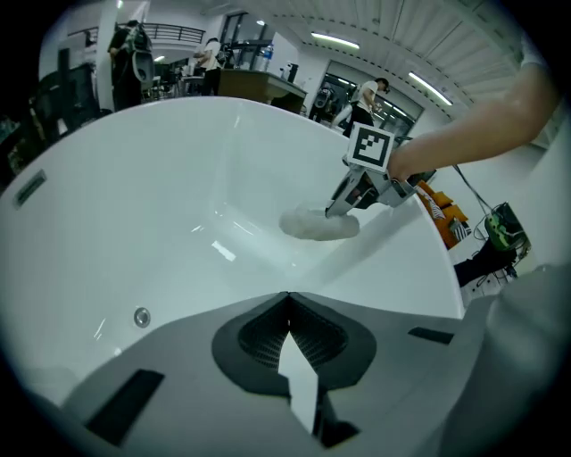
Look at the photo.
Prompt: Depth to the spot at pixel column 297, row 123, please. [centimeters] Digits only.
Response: 38.2

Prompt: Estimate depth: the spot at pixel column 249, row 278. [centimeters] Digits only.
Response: 44.2

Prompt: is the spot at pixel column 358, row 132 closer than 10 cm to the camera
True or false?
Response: False

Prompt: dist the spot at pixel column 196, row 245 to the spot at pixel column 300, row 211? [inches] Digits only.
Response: 16.2

